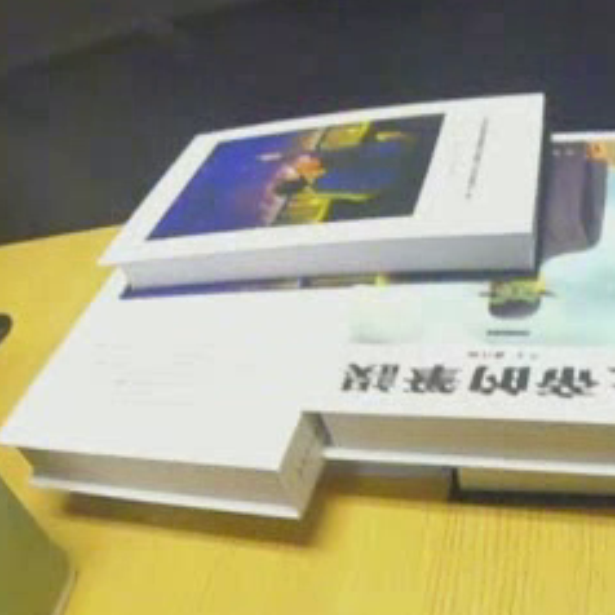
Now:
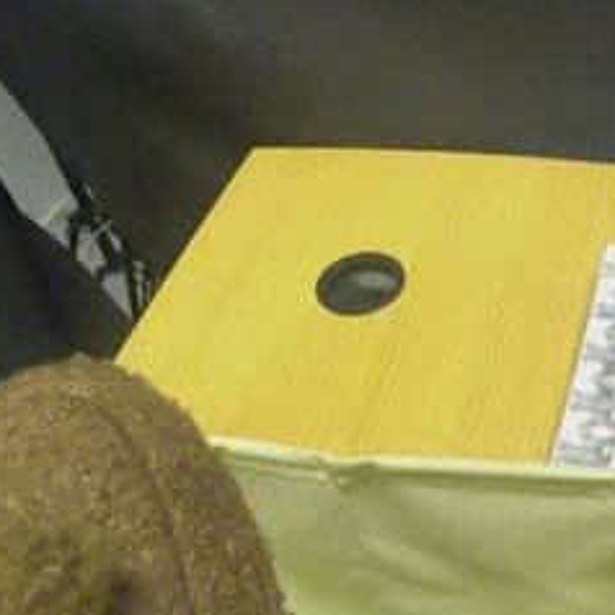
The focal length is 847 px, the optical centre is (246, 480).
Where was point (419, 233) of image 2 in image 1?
[32, 294]
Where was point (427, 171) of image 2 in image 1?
[51, 249]
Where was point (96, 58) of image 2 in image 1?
out of view
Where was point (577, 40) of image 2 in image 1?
[142, 122]
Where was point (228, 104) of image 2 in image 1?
out of view
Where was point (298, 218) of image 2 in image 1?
out of view
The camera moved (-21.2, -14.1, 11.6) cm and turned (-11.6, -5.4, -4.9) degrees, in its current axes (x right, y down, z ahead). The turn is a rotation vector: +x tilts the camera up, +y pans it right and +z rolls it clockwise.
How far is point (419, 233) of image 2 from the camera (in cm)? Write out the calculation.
In image 1: (32, 294)
Lens distortion: too large to triangulate
Depth ≈ 53.3 cm
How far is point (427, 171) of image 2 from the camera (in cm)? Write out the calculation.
In image 1: (51, 249)
Lens distortion: too large to triangulate
Depth ≈ 57.0 cm
